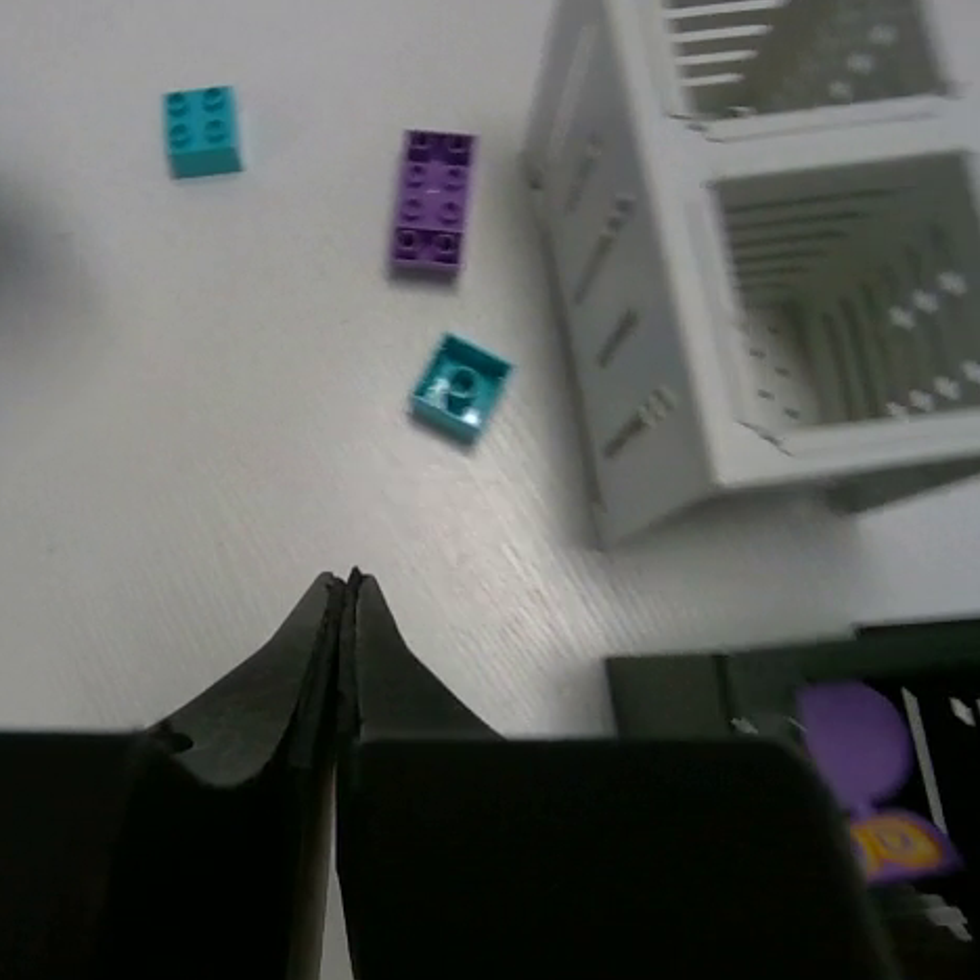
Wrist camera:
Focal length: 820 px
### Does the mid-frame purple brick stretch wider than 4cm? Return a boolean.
False

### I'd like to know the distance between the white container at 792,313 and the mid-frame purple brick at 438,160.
16.1cm

